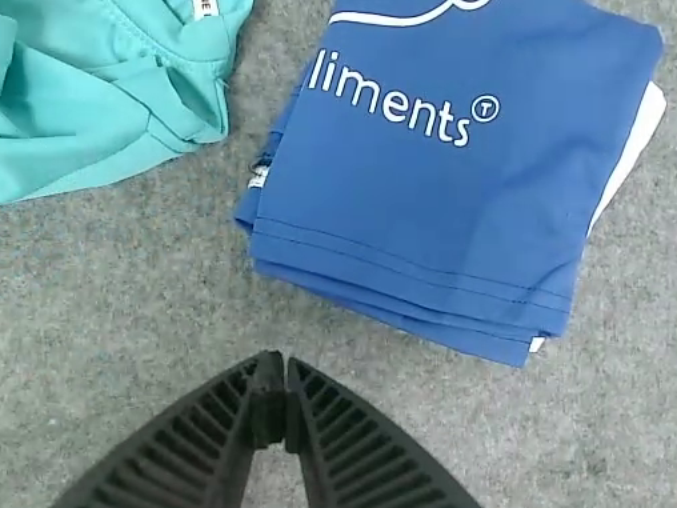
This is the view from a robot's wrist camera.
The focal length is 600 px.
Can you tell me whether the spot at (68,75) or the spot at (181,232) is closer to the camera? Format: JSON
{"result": "spot at (68,75)"}
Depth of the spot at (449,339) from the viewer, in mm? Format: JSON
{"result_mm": 266}
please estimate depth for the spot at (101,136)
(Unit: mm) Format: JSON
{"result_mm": 234}
